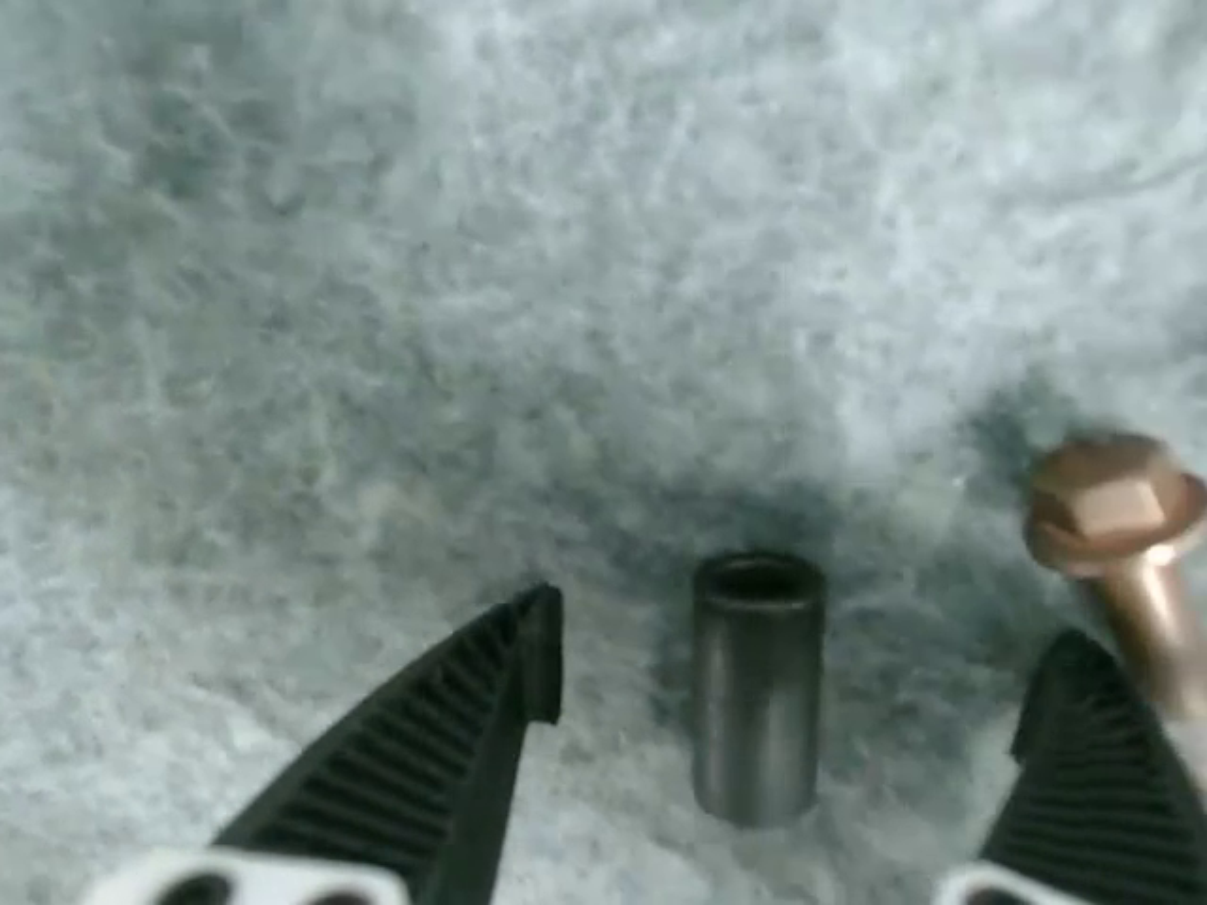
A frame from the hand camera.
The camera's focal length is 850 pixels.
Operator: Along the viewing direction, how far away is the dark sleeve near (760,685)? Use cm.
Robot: Around 11.4 cm.
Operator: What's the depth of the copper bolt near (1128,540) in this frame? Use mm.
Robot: Around 102 mm.
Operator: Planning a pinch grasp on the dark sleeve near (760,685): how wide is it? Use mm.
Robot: Around 17 mm.
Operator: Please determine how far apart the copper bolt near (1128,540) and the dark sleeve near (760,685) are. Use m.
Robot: Around 0.048 m.
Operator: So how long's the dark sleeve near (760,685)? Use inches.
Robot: Around 1.5 in.
